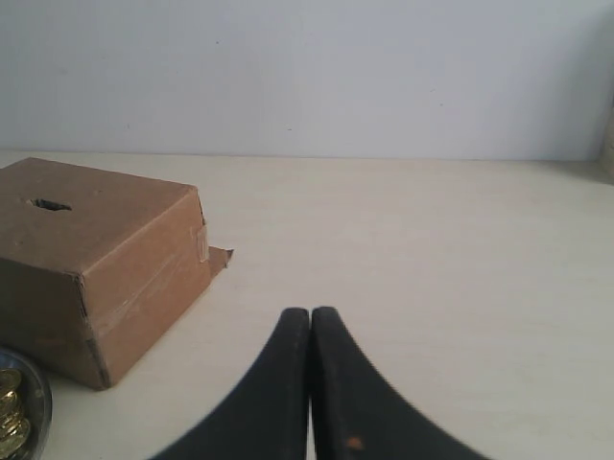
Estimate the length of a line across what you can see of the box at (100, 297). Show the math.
Physical size ≈ 17.2 cm
Endpoints: (86, 385), (122, 173)
Apparent size = √((122 - 86)² + (385 - 173)²) = 215 px
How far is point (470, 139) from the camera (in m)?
0.666
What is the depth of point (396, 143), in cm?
67.9
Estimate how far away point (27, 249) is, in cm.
31.8
